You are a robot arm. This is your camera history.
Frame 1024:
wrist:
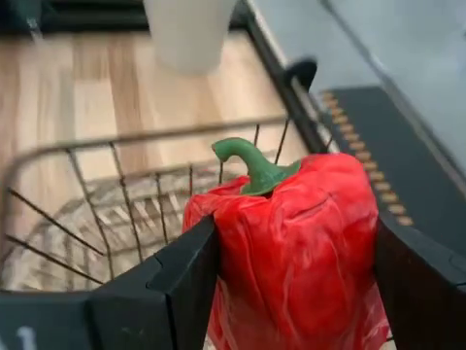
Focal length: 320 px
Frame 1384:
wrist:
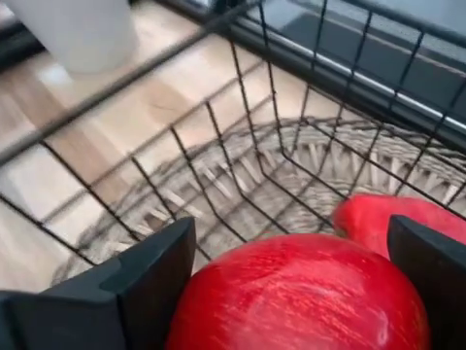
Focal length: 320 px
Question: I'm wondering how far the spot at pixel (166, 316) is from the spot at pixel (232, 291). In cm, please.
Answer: 2 centimeters

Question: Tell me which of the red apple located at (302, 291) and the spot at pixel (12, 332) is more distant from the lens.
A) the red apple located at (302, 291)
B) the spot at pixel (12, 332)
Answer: A)

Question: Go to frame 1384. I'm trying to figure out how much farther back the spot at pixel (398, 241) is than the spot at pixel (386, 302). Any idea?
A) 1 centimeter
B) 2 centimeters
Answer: B)

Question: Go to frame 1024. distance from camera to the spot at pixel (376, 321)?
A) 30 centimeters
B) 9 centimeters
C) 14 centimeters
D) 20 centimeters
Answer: B)

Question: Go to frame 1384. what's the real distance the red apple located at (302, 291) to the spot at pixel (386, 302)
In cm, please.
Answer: 2 centimeters

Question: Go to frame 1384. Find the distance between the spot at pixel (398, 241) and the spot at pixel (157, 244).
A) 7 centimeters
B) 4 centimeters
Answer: A)

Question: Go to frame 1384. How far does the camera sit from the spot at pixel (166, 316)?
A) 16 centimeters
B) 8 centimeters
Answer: B)

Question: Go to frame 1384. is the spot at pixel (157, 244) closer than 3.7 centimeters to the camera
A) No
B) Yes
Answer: A)

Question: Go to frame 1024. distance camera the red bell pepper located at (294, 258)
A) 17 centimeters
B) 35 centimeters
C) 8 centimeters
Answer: C)

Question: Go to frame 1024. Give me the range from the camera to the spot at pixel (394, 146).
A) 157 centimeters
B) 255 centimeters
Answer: A)

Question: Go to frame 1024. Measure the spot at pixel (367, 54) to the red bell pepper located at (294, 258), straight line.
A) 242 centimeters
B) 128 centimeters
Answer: A)

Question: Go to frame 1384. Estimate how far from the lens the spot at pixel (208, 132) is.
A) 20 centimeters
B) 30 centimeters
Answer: B)

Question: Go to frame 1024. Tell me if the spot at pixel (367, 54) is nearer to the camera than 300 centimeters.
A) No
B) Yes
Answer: B)

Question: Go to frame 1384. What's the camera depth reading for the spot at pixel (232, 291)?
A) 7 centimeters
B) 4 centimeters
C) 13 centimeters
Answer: A)

